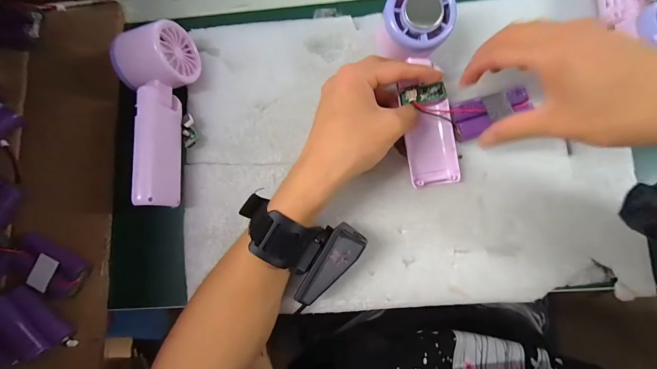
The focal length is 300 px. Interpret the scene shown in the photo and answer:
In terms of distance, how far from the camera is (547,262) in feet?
0.854

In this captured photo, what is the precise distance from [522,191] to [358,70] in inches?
7.20

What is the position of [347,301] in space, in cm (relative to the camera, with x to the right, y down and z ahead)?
(1.7, 10.5, 26.9)

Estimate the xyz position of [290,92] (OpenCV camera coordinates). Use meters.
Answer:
(-0.037, -0.090, 0.292)

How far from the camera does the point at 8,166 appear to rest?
0.307 metres

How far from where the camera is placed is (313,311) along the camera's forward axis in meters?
0.269

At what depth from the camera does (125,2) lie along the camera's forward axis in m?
0.322

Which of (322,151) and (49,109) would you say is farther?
(49,109)

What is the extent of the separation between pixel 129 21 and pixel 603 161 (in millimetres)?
489

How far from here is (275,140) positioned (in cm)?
28.9

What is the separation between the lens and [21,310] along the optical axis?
10.49 inches

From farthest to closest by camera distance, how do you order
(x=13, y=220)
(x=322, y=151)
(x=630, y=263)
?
(x=13, y=220)
(x=630, y=263)
(x=322, y=151)

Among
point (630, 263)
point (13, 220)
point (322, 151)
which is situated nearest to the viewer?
point (322, 151)

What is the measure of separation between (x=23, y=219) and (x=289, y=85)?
0.305 metres

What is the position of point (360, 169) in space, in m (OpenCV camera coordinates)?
(0.023, -0.011, 0.221)

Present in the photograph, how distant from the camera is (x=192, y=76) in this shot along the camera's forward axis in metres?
0.286

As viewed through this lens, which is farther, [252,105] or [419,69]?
[252,105]

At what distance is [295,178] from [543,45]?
186 mm

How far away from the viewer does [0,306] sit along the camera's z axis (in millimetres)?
262

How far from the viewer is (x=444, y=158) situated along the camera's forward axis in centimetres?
27.2

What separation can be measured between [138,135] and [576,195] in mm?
382

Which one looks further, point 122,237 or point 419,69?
point 122,237

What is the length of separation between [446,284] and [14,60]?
0.510 m
